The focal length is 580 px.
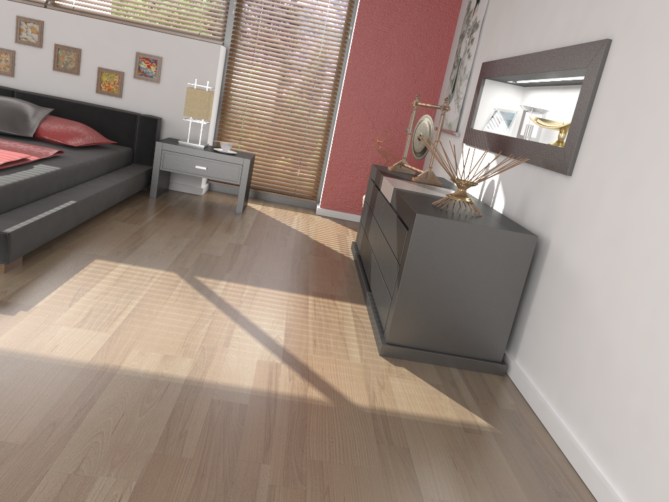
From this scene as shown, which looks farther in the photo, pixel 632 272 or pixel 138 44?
pixel 138 44

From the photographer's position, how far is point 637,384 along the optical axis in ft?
5.36

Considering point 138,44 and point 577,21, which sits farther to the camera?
point 138,44

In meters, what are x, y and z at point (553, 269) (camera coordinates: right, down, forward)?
(0.85, 0.07, 2.25)

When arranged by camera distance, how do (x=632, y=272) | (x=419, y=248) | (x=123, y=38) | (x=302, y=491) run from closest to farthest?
(x=302, y=491) → (x=632, y=272) → (x=419, y=248) → (x=123, y=38)

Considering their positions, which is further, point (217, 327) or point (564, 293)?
point (217, 327)

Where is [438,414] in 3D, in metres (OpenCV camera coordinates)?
(0.36, 0.56, 2.01)

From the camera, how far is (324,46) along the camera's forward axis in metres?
4.81

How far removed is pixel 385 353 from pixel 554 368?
2.14 ft

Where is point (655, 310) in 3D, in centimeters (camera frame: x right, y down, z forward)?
(89, 17, 161)

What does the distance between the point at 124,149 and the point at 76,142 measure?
46cm

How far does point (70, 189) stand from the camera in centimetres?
331

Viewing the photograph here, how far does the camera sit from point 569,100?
9.68 ft

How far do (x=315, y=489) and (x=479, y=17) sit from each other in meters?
3.44

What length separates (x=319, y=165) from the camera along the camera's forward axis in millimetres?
5073

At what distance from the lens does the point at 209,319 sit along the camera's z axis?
2.40m

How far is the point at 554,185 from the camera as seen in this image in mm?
2375

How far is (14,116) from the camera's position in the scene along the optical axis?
386cm

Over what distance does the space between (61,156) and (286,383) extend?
2401mm

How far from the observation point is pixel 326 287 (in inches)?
123

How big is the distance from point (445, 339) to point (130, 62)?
11.4 ft

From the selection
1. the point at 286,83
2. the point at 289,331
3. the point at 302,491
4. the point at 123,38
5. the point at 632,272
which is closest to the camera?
the point at 302,491

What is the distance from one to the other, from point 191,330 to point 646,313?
5.18 ft
